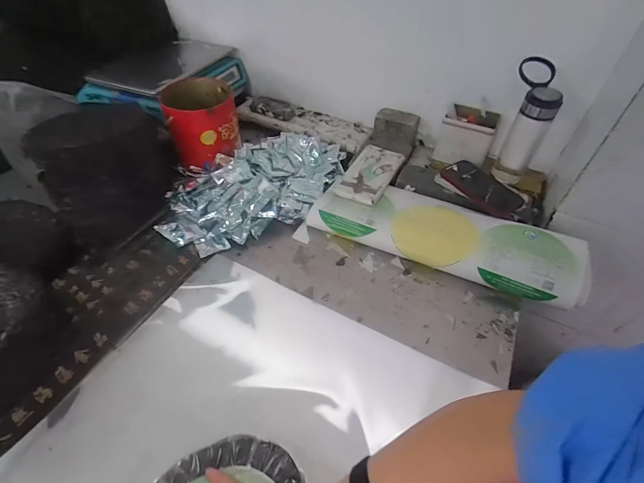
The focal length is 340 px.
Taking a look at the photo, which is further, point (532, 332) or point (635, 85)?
point (532, 332)

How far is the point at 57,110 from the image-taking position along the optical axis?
931 millimetres

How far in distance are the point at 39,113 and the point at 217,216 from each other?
2.211 feet

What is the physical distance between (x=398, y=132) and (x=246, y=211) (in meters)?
0.471

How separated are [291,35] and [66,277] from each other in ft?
2.835

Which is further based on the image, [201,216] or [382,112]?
[382,112]

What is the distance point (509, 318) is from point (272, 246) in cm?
46.1

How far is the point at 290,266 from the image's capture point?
2.173 feet

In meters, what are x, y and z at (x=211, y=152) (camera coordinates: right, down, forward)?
(-0.256, -0.207, 0.783)

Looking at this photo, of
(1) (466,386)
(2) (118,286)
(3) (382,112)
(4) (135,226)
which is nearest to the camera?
(1) (466,386)

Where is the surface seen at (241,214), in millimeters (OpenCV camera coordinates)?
(-164, -56, 687)

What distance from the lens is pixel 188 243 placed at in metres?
0.667

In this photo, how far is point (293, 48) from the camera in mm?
1022

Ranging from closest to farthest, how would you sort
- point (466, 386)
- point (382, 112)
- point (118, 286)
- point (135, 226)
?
1. point (466, 386)
2. point (118, 286)
3. point (135, 226)
4. point (382, 112)

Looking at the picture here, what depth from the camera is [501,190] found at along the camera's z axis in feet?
2.503

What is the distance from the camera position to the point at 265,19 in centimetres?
98.5

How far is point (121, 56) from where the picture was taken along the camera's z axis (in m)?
1.045

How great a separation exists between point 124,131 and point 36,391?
0.438 meters

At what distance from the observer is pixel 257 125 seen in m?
1.036

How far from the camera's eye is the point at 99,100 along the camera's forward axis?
0.900m

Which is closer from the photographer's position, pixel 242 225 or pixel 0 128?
pixel 242 225

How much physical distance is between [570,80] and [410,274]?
2.001 ft

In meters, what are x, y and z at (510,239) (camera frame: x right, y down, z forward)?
(0.356, -0.003, 0.635)
